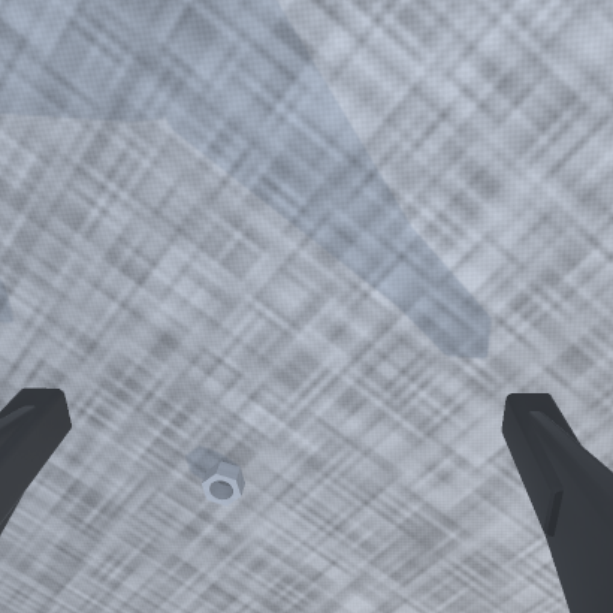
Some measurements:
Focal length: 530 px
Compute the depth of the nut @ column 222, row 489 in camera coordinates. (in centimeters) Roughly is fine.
About 15 centimeters

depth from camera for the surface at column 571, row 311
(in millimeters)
About 118 millimeters

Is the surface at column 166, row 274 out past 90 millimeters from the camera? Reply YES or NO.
YES

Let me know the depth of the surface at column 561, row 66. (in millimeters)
About 97 millimeters

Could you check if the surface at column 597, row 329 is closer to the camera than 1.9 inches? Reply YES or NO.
NO

